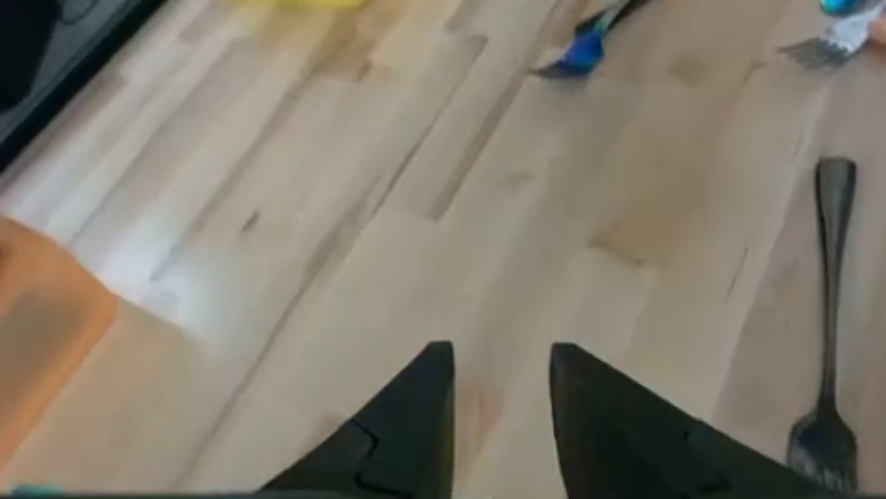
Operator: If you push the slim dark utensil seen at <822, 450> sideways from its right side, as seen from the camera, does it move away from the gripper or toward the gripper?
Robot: toward the gripper
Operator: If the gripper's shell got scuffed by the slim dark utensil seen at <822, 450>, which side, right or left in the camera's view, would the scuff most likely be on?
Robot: right
